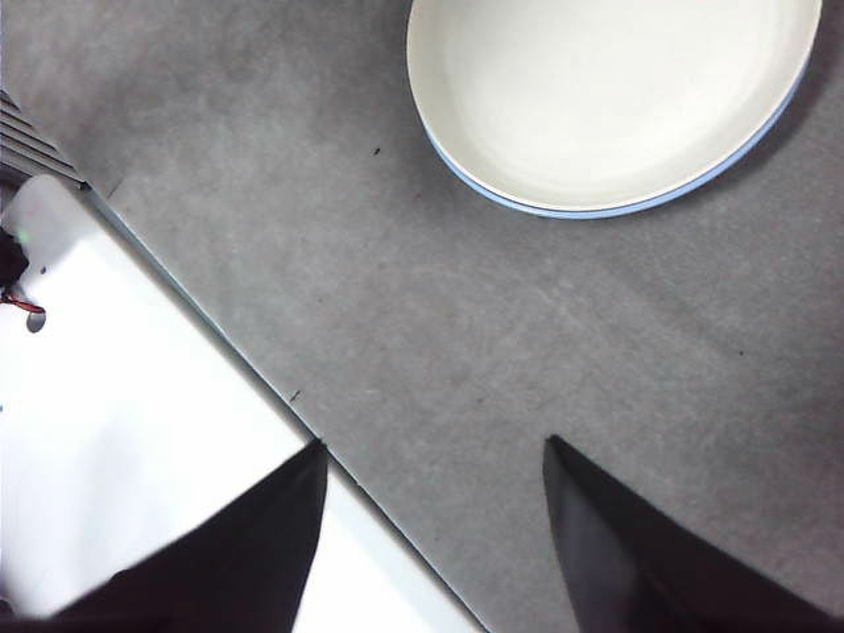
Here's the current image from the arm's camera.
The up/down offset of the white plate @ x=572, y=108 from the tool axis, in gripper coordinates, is 59 mm up.
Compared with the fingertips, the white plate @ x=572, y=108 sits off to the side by 76 mm to the right.
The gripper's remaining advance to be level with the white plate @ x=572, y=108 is 239 mm.
